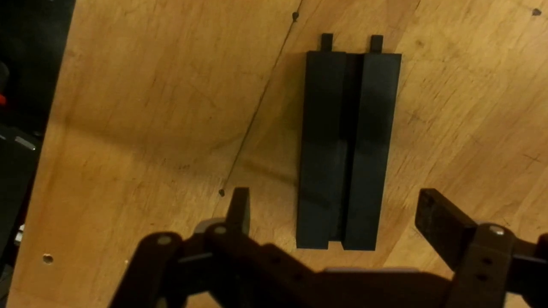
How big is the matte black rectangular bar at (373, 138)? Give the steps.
True size ≈ 15.3 cm
Edge pixels: (360, 250), (383, 54)
Size in pixels = √((383 − 360)² + (250 − 54)²) = 197 px
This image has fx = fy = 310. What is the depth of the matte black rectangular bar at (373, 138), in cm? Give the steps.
Depth = focal length × true size ÷ size in pixels = 310 × 15.3 ÷ 197 = 24.1 cm
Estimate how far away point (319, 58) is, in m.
0.221
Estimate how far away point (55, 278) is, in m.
0.276
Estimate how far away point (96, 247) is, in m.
0.268
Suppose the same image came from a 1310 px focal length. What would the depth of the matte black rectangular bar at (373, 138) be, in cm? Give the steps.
Depth = focal length × true size ÷ size in pixels = 1310 × 15.3 ÷ 197 = 101.7 cm
